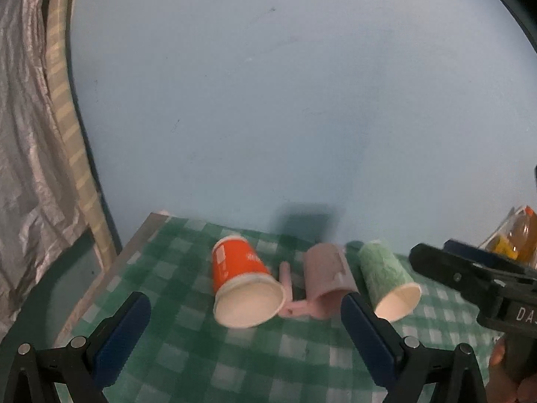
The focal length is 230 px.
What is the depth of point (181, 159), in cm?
37.6
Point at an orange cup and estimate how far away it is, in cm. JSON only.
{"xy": [240, 279], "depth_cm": 24.1}
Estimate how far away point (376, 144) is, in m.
0.306
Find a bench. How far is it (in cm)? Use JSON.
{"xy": [246, 385], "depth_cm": 21.3}
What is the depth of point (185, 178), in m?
0.397
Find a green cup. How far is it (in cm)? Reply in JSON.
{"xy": [387, 273], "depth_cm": 28.5}
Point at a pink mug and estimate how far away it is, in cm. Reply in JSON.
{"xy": [324, 281], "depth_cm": 27.2}
